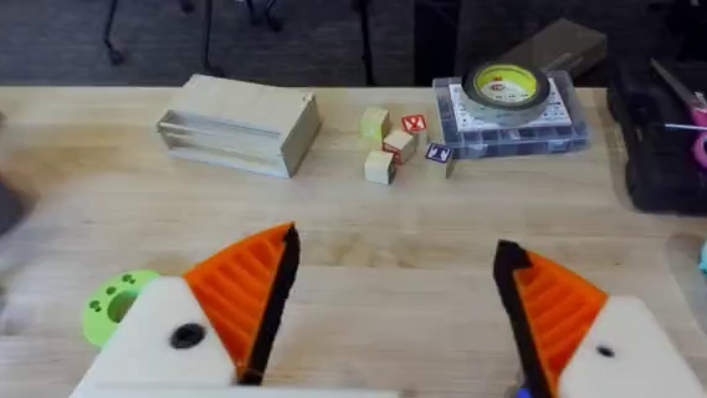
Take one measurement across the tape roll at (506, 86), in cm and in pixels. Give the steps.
Real span ≈ 11.1 cm
Edge pixels: (466, 72), (547, 99)
Span in the image = √((547 - 466)² + (99 - 72)²) = 85 px
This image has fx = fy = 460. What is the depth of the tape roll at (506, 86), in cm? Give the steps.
Depth = focal length × real span / span in the image = 460 × 11.1 / 85 = 60.1 cm
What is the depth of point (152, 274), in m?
0.489
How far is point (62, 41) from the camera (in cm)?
245.2
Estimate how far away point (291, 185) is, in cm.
58.2
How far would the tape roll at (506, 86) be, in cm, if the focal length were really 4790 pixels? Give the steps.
Depth = focal length × real span / span in the image = 4790 × 11.1 / 85 = 625.5 cm
